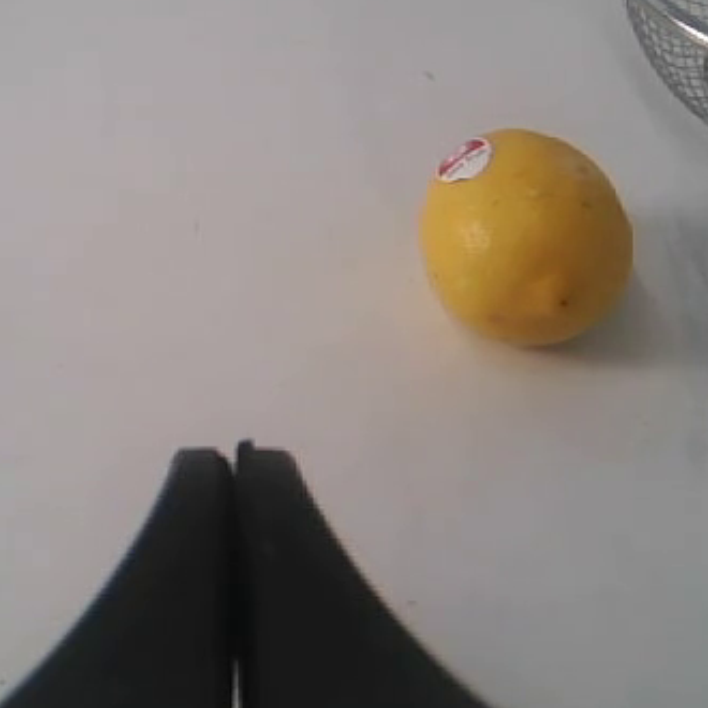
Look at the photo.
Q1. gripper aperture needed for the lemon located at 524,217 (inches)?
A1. 2.1 inches.

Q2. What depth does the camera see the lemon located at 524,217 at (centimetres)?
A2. 26.8 centimetres.

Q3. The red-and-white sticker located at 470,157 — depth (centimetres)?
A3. 28.7 centimetres.

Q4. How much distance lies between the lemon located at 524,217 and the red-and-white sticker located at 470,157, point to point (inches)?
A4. 1.1 inches.

